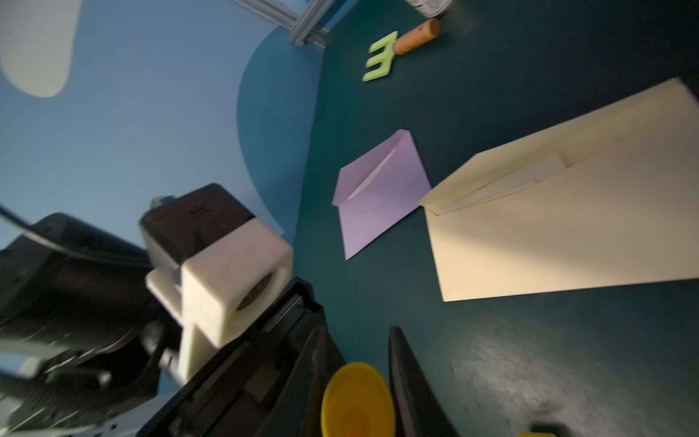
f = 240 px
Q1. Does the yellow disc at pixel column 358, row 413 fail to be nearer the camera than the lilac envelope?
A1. no

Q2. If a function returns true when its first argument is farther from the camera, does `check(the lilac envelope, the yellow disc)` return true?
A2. yes

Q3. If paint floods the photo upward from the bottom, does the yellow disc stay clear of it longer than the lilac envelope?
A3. no

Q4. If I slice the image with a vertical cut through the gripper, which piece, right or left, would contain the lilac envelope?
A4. right

